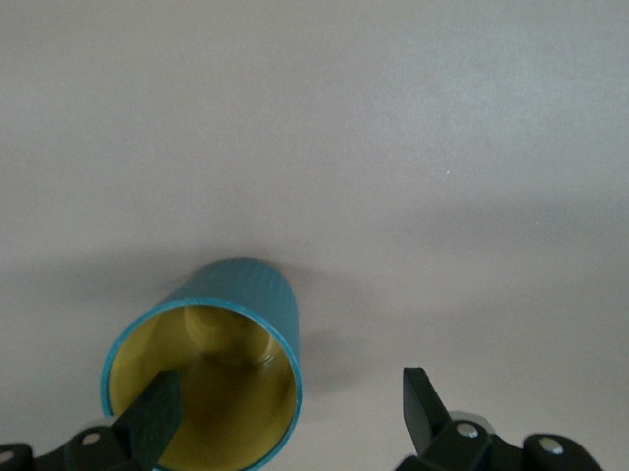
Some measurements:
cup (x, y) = (207, 386)
